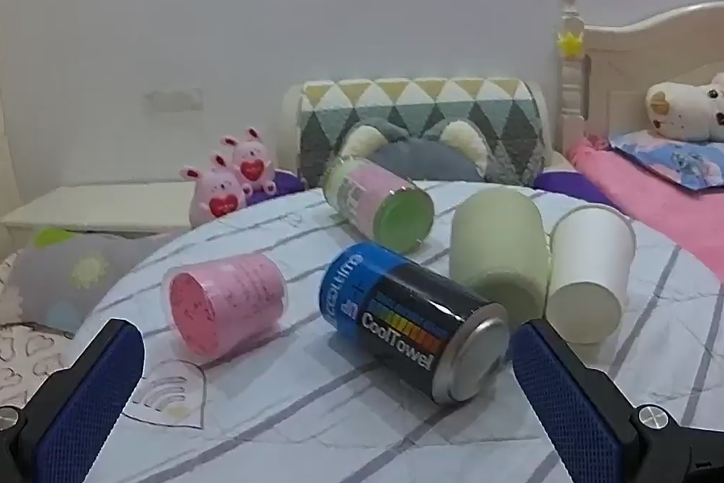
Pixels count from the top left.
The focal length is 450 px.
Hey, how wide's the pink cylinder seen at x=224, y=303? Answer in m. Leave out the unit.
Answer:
0.057
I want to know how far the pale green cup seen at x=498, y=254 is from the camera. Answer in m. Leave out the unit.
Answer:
0.267
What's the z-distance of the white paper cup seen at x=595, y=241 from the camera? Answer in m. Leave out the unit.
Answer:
0.262
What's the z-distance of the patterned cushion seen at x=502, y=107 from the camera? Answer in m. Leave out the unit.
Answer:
1.112
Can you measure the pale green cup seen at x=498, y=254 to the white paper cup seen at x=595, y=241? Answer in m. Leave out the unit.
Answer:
0.073
